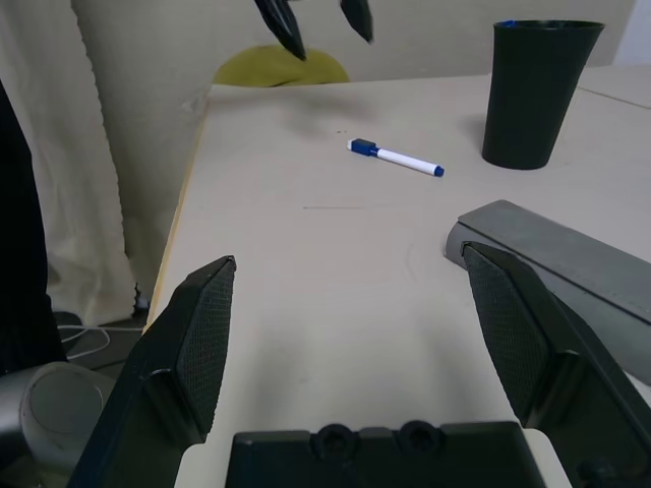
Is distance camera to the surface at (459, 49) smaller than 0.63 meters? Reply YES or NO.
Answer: NO.
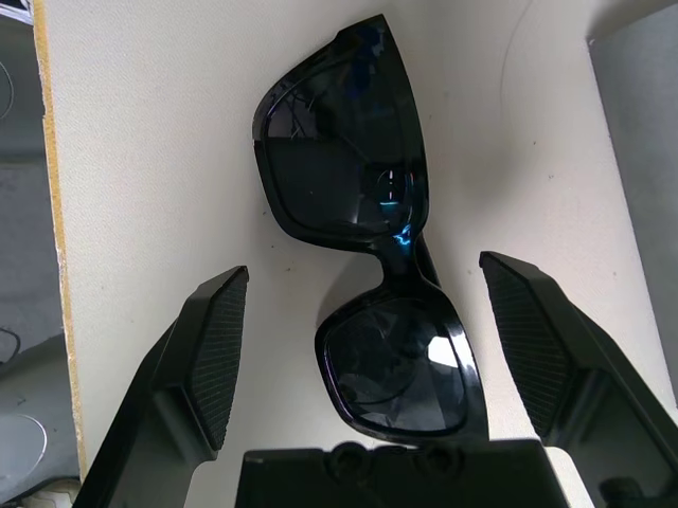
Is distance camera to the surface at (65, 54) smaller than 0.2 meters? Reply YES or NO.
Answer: YES.
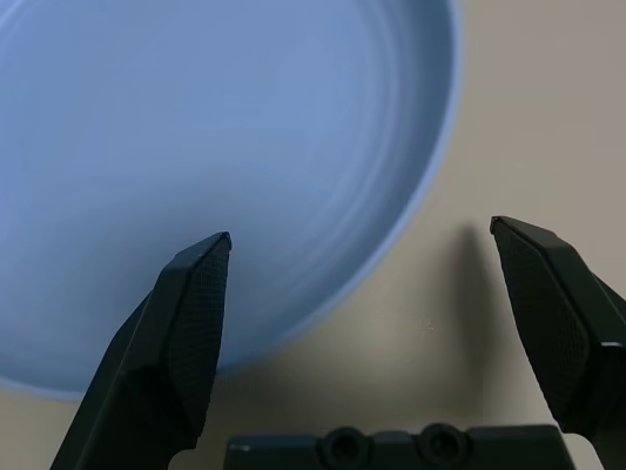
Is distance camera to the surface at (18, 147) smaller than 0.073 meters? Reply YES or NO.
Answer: NO.
